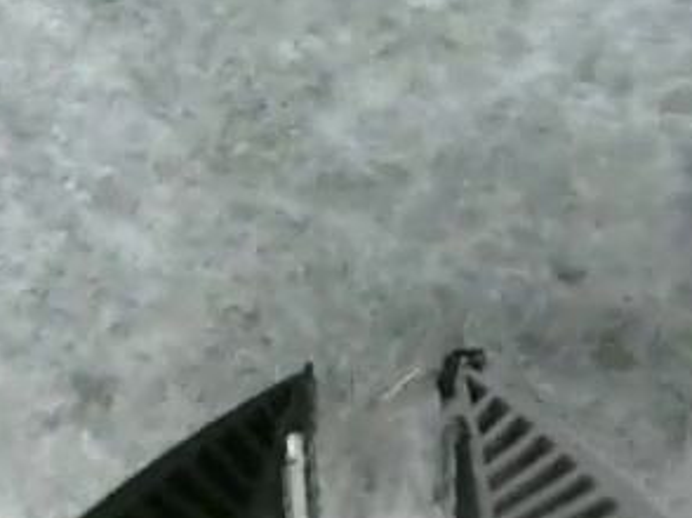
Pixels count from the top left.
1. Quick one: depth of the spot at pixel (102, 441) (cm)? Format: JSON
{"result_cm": 18.9}
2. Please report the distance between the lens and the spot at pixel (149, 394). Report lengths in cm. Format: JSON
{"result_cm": 18.8}
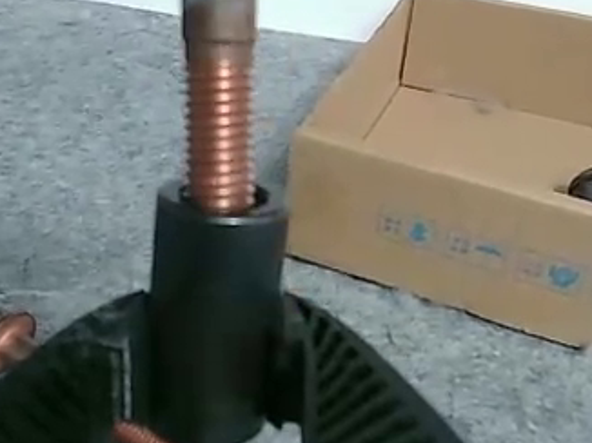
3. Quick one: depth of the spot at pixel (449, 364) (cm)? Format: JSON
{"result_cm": 26.1}
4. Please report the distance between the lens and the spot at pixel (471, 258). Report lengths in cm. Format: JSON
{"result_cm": 26.5}
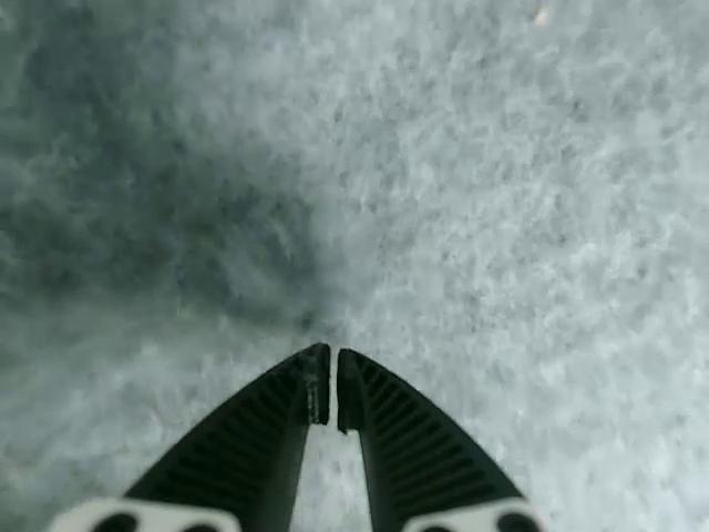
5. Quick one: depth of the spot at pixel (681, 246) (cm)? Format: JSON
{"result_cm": 12.0}
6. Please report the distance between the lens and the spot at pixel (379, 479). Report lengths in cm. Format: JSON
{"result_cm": 8.6}
